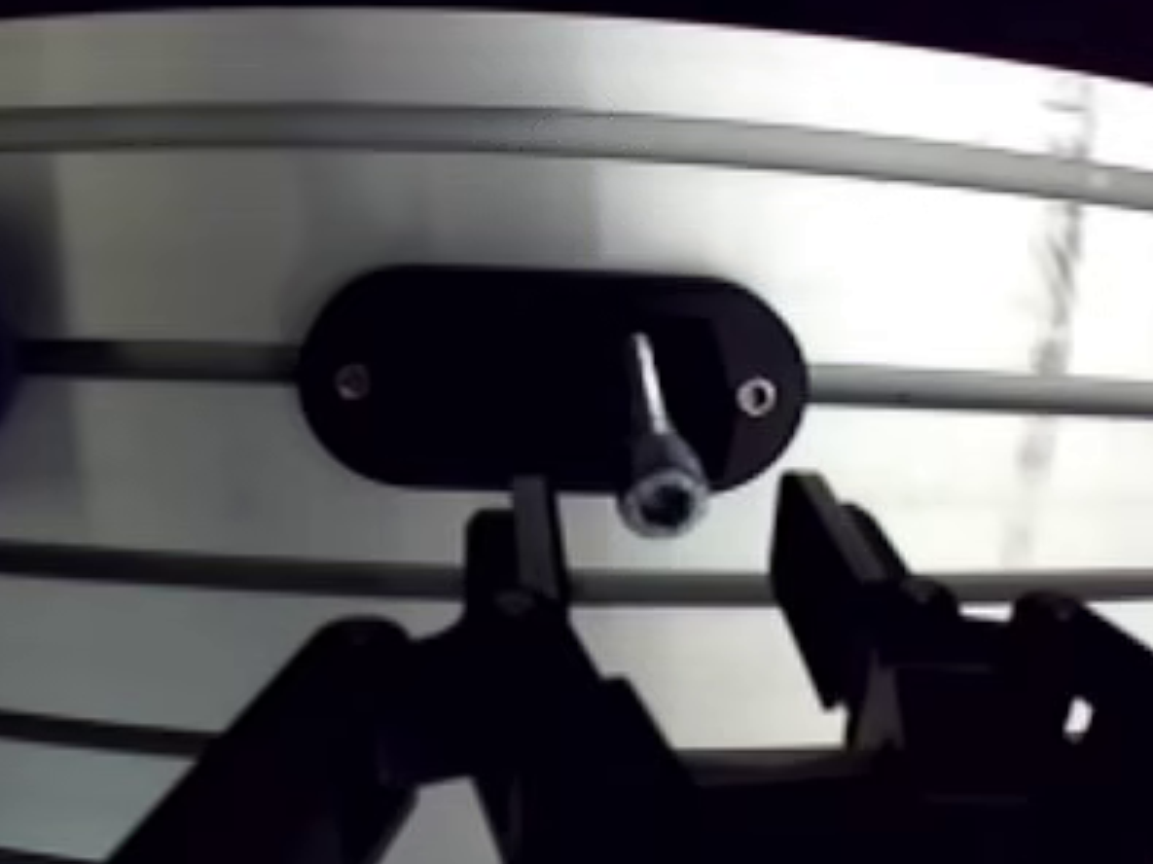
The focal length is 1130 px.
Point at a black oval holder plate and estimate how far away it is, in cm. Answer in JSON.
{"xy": [462, 372], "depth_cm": 22.3}
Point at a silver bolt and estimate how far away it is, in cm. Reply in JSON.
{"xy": [754, 389], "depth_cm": 22.5}
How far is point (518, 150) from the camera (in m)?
0.223
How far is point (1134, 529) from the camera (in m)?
0.245
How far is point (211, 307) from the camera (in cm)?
23.0
